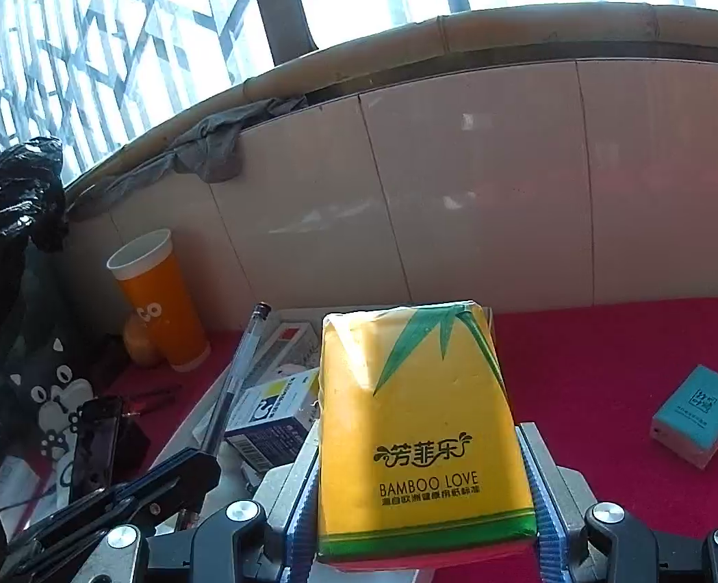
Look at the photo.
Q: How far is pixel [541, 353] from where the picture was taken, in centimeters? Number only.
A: 35.9
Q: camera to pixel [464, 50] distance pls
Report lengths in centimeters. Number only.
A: 34.5
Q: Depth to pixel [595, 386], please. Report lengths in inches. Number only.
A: 11.9
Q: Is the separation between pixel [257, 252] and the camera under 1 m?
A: yes
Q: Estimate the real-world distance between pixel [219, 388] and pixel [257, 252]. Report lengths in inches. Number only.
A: 6.5
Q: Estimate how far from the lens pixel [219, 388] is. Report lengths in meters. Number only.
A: 0.399
